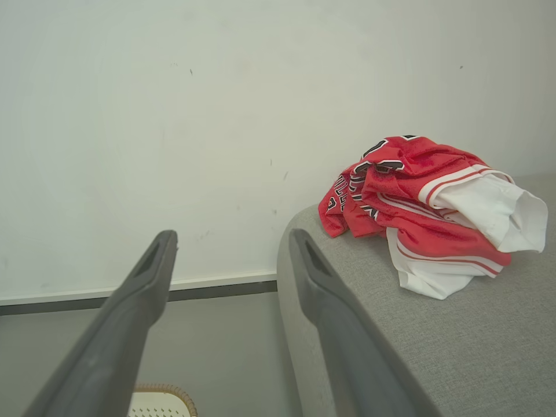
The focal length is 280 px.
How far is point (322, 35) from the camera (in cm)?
54.9
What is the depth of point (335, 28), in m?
0.543
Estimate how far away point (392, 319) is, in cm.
28.9
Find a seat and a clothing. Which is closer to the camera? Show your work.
Seat: at (480, 336), depth ≈ 24.5 cm
Clothing: at (423, 197), depth ≈ 30.8 cm
Compare the depths: 24.5 < 30.8
Closer to the camera: seat
